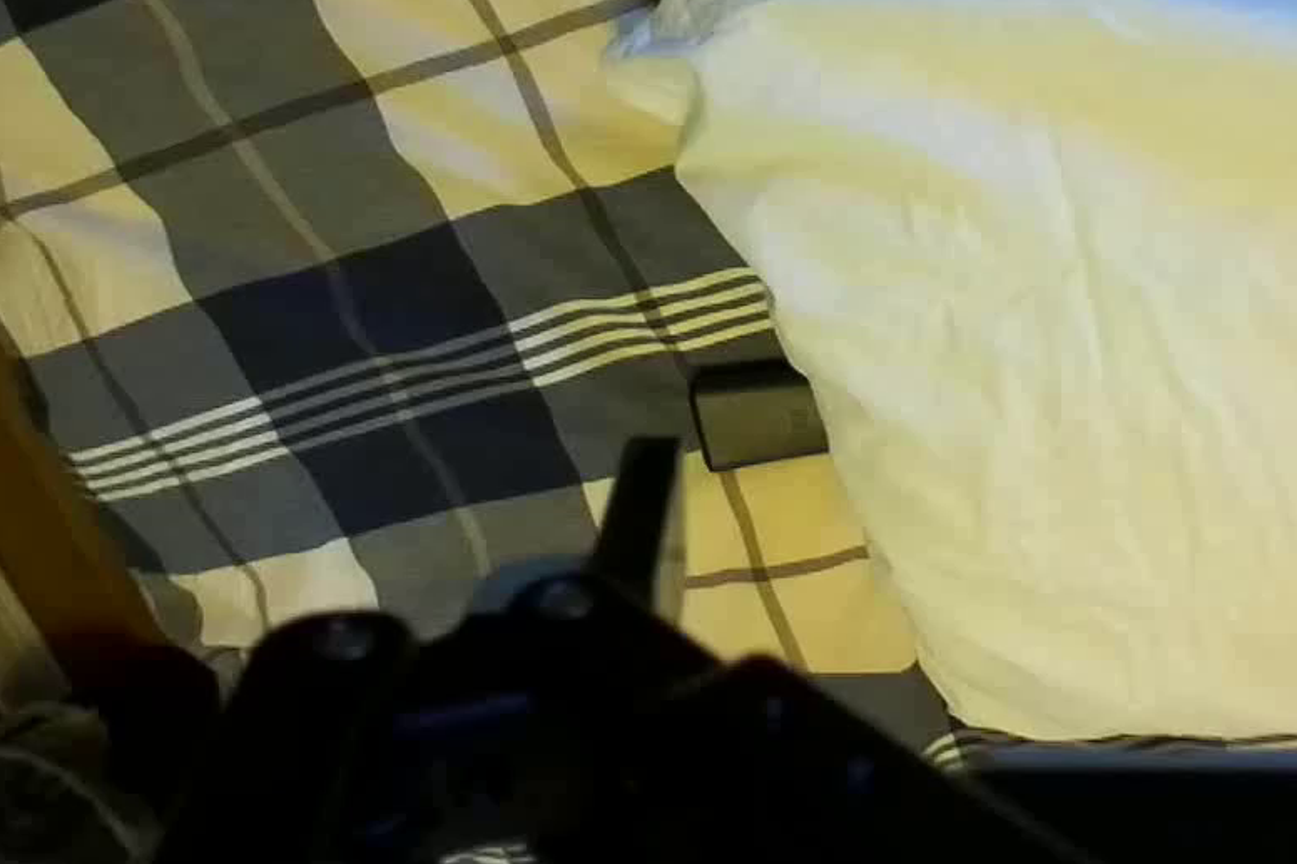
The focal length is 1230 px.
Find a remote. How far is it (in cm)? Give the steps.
Location: (757, 413)
Edges: (746, 359), (764, 464)
Apparent size = √((764 - 746)² + (464 - 359)²) = 107 px
Real size ≈ 5.7 cm
Distance from the camera = focal length × real size / apparent size = 1230 × 5.7 / 107 = 65.5 cm
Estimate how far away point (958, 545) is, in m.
0.559
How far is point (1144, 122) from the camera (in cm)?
45.6
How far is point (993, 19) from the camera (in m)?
0.452
